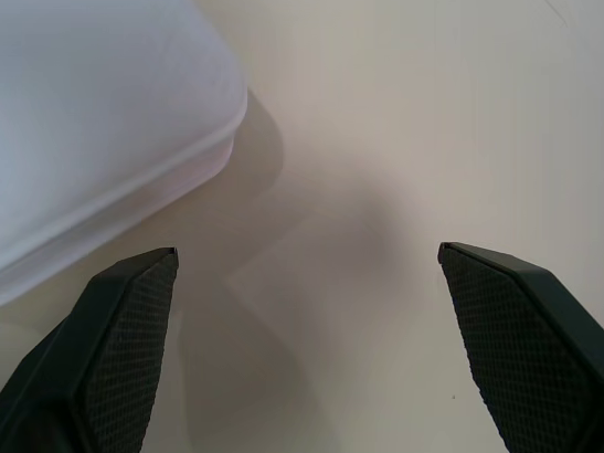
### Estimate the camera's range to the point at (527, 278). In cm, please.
about 7.5 cm

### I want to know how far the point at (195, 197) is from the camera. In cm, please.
about 11.6 cm

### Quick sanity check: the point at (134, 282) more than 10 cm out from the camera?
no

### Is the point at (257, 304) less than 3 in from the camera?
no

